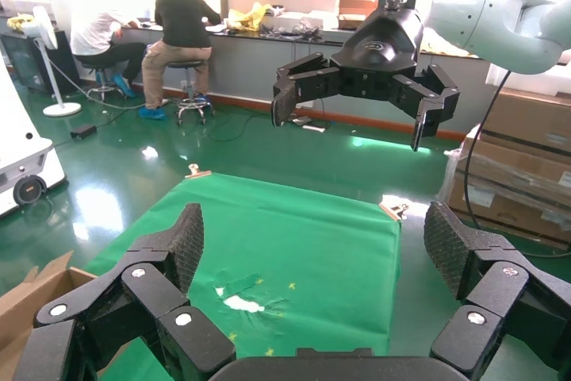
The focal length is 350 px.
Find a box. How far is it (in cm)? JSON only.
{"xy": [569, 130], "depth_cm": 150.8}
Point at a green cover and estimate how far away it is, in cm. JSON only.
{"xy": [303, 245], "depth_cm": 73.7}
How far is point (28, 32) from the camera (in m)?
3.184
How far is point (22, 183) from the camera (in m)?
2.027
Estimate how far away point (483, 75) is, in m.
2.607
